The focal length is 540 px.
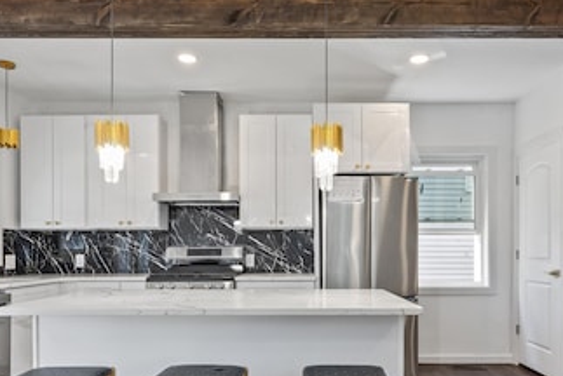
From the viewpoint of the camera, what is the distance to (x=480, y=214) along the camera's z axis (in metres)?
5.26

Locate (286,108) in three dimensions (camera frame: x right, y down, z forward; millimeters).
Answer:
(67, -742, 5382)

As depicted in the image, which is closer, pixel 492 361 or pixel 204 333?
pixel 204 333

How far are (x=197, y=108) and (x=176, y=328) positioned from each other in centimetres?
284

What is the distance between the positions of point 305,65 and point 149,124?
1.61 metres

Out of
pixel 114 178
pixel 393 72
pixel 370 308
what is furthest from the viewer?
pixel 393 72

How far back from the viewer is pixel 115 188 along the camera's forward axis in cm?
505

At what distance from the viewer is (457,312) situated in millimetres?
5076

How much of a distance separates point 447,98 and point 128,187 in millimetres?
3048

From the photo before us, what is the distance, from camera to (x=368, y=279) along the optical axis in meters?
4.55

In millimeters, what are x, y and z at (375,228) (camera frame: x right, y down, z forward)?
(817, 363, 4588)

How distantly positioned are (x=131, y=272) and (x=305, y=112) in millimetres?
2279

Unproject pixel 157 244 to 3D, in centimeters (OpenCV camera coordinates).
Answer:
(-118, 57, 528)

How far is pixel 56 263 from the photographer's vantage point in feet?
17.3

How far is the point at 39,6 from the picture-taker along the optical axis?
126 inches

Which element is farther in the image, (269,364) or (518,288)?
(518,288)

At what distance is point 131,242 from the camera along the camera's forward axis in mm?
5289

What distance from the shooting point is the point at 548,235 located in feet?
14.6

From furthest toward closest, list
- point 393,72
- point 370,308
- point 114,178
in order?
1. point 393,72
2. point 114,178
3. point 370,308

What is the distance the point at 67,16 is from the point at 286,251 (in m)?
2.81

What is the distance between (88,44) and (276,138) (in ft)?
5.58

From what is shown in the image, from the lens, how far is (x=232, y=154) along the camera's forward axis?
5345 millimetres
